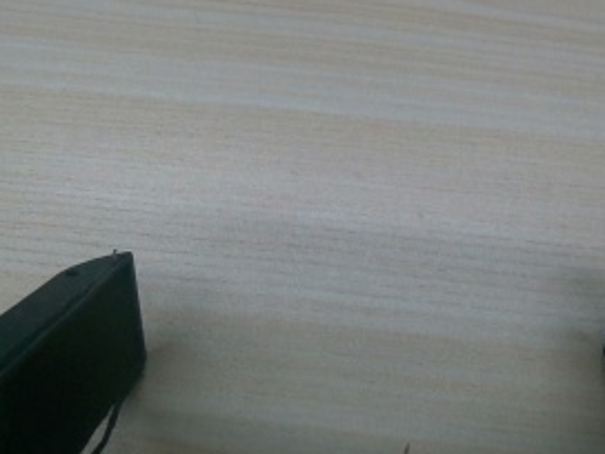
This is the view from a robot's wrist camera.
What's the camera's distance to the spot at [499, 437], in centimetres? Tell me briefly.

Looks like 8.7 cm.

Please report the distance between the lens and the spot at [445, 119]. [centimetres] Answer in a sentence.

That's 12.4 cm.

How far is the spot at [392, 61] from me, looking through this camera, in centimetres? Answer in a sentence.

It's roughly 13.4 cm from the lens.

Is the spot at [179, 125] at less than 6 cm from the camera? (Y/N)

N

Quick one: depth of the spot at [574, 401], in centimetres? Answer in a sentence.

That's 8.9 cm.

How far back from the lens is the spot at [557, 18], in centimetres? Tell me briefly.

14.1 cm or so.

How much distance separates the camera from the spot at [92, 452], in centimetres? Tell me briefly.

Roughly 8.7 cm from the viewpoint.

